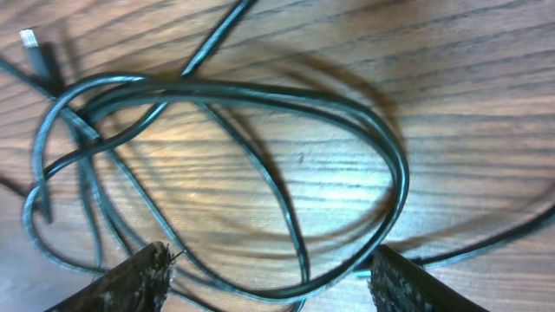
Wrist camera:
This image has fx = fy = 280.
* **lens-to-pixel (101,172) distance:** 17.0 centimetres.
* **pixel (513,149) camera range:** 10.2 centimetres.
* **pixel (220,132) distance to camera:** 13.1 centimetres.
